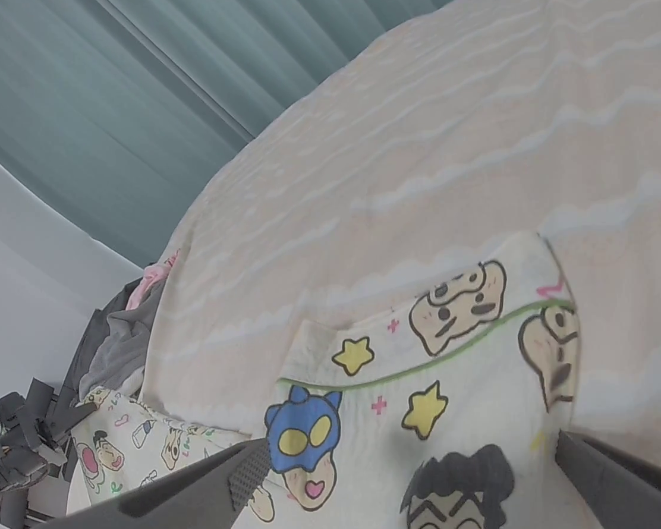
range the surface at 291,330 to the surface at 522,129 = 21 centimeters
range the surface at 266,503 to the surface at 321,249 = 18 centimeters
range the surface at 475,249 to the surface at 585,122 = 11 centimeters
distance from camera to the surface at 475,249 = 14 centimeters
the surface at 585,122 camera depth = 13 centimeters
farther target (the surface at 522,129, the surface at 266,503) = the surface at 522,129
